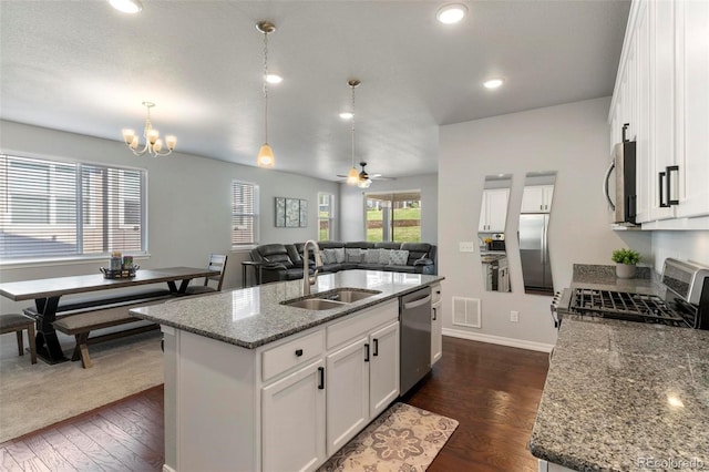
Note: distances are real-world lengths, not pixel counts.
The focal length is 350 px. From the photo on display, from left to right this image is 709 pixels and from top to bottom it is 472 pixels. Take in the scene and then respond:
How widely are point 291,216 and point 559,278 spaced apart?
6128 mm

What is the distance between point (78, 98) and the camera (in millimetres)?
3531

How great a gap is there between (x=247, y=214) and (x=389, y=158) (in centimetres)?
325

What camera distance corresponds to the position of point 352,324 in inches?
81.7

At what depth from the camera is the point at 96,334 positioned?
4.34 meters

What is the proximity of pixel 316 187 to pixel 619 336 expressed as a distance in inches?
329

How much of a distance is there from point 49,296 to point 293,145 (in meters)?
3.64

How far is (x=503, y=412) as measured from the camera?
8.34 feet

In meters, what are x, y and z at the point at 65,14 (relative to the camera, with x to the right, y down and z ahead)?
(-1.78, -1.37, 2.17)

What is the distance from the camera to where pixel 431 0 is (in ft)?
6.57

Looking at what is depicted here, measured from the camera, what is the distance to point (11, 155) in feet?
14.4

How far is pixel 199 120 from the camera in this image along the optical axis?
14.1 feet

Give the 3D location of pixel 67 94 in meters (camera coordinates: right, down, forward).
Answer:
(-2.81, -1.38, 3.44)

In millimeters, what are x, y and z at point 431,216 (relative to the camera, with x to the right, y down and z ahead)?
(1940, -488, 8867)

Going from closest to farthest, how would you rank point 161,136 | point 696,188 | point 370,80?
point 696,188, point 370,80, point 161,136

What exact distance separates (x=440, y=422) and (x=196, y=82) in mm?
3416

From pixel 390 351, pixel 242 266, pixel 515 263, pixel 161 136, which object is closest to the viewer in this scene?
pixel 390 351

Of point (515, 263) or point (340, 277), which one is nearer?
point (340, 277)

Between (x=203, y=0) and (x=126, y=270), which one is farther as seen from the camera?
(x=126, y=270)

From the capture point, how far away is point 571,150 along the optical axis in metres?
3.65

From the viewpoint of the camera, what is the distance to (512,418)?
2465 millimetres

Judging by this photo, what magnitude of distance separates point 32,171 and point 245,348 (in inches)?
198

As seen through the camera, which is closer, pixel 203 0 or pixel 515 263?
pixel 203 0
